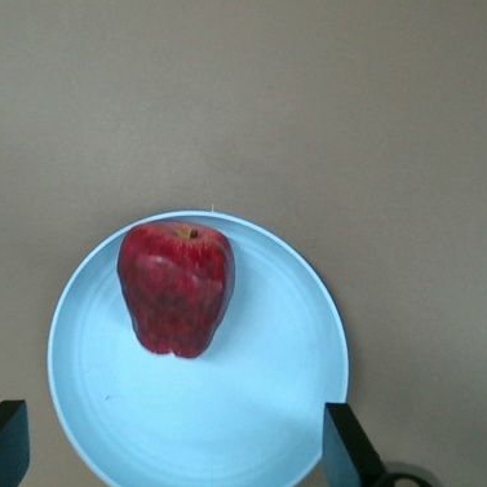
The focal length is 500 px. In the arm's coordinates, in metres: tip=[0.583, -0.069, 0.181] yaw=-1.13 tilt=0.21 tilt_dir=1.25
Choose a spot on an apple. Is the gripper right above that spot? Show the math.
Apple: pixel (175, 265)
Going straight down, the gripper lands at: (232, 346)
Gap right in the image ≈ -0.023 m
Gap up in the image ≈ 0.055 m
Image right, in the arm's axes = (cos(yaw), sin(yaw)) = (cos(-1.13), sin(-1.13)) = (0.427, -0.904)
Image up, in the arm's axes = (-sin(yaw), cos(yaw)) = (0.904, 0.427)
Move = gap right × image right + gap up × image up = -0.023 × (0.427, -0.904) + 0.055 × (0.904, 0.427) = (0.040, 0.044) m
Goal = tip + move = (0.583, -0.069) + (0.040, 0.044) = (0.623, -0.025) m
Distance to move = √(0.040² + 0.044²) = 0.059 m
Lined up (within 0.02 m)? 0.059 ≥ 0.02, so no
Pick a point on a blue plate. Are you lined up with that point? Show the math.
Blue plate: pixel (209, 435)
Going straight down, the gripper lands at: (232, 346)
Gap right in the image ≈ -0.017 m
Gap up in the image ≈ -0.062 m
Image right, in the arm's axes = (cos(yaw), sin(yaw)) = (cos(-1.13), sin(-1.13)) = (0.427, -0.904)
Image up, in the arm's axes = (-sin(yaw), cos(yaw)) = (0.904, 0.427)
Move = gap right × image right + gap up × image up = -0.017 × (0.427, -0.904) + (-0.062) × (0.904, 0.427) = (-0.063, -0.011) m
Goal = tip + move = (0.583, -0.069) + (-0.063, -0.011) = (0.520, -0.080) m
Distance to move = √((-0.063)² + (-0.011)²) = 0.064 m
Lined up (within 0.02 m)? 0.064 ≥ 0.02, so no
